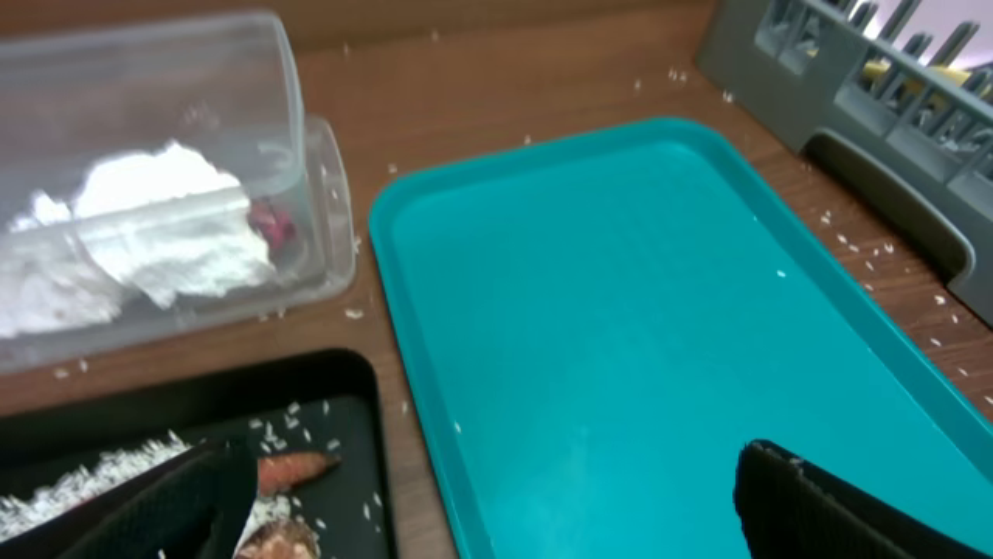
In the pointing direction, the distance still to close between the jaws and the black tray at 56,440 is 12.9 centimetres.
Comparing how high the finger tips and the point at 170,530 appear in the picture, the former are higher.
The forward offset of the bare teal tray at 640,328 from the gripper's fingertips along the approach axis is 21.5 centimetres.
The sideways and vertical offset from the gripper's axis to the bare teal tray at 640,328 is 9.3 centimetres to the right and 10.2 centimetres down.
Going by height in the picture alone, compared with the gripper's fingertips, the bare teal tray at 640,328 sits higher.
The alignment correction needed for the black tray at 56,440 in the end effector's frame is 23.3 centimetres to the left and 11.9 centimetres down.
